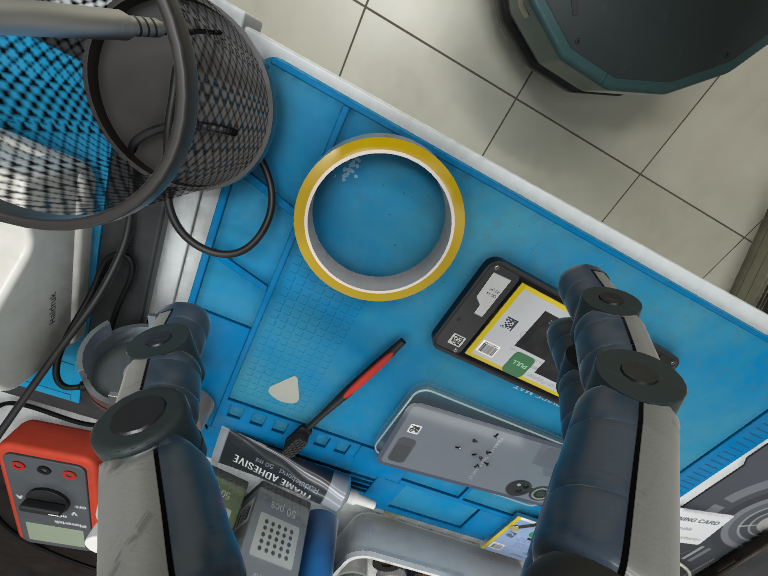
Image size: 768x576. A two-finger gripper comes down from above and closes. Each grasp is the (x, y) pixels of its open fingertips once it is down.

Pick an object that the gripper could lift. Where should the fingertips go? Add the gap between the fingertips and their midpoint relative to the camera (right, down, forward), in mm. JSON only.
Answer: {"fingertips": [[423, 221], [479, 223]], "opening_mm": 32, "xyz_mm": [38, -37, 204]}

